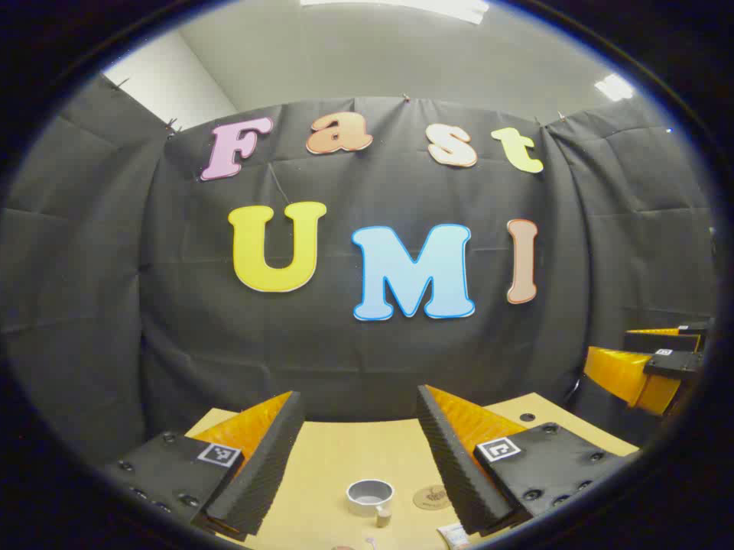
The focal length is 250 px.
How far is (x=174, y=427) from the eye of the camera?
0.674 meters

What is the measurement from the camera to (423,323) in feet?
2.506

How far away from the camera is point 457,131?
79.4 centimetres

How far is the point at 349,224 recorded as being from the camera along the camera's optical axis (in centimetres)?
76.4

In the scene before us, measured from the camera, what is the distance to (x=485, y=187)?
0.788m

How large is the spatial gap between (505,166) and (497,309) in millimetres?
659

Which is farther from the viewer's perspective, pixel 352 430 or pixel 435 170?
pixel 435 170

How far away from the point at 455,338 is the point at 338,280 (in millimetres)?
449

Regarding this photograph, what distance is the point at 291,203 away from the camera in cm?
75.8

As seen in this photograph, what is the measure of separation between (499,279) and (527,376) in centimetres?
49.4

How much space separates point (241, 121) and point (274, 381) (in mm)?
1222

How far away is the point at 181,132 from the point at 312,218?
95.8cm

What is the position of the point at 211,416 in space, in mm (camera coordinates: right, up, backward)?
(-528, -562, -573)

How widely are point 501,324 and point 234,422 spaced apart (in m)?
0.891

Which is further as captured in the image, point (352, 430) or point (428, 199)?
point (428, 199)

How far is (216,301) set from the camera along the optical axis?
73.7 cm

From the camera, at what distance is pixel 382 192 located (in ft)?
2.531

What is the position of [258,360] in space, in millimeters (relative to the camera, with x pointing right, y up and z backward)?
(-377, -341, -740)

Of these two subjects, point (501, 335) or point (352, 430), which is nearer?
point (352, 430)

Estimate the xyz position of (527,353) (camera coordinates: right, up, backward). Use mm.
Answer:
(649, -348, -768)

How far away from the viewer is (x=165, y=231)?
28.58 inches
